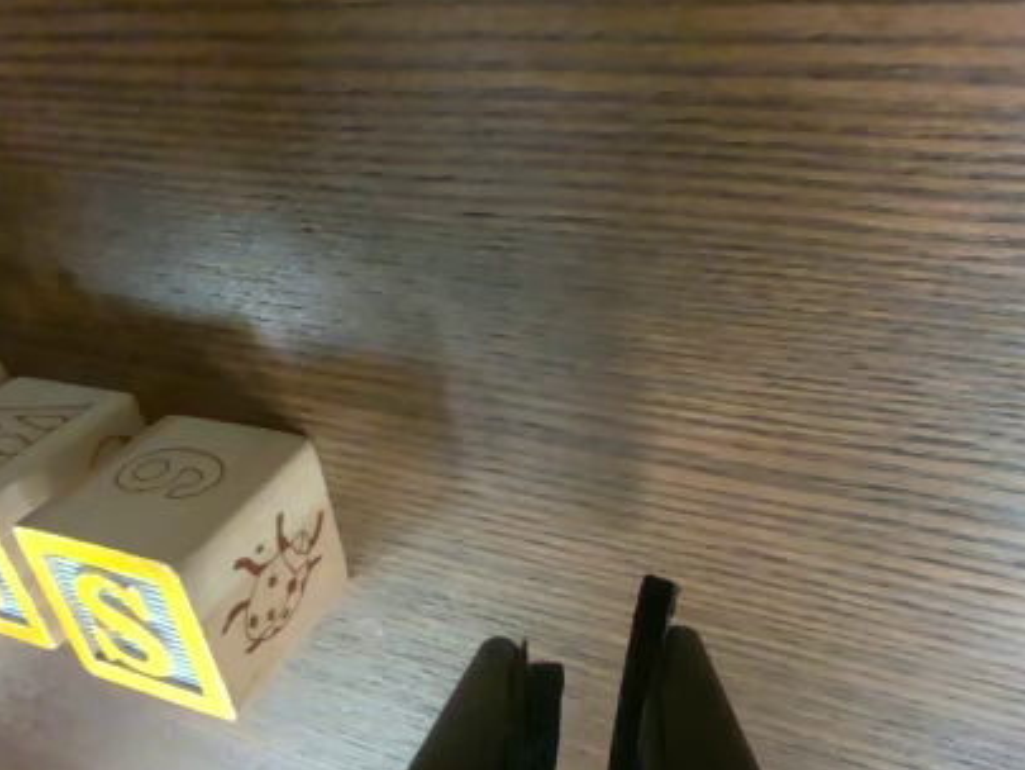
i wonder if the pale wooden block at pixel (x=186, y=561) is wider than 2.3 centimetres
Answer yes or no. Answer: Yes
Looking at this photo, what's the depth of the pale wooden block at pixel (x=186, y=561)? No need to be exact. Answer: 10 centimetres
